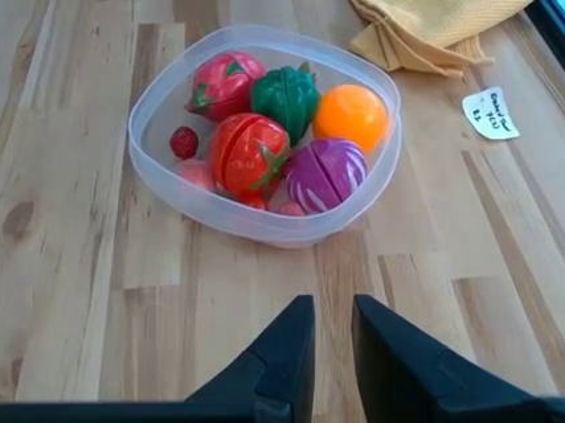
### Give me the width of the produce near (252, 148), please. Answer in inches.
1.8in.

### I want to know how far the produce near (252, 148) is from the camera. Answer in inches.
10.7in.

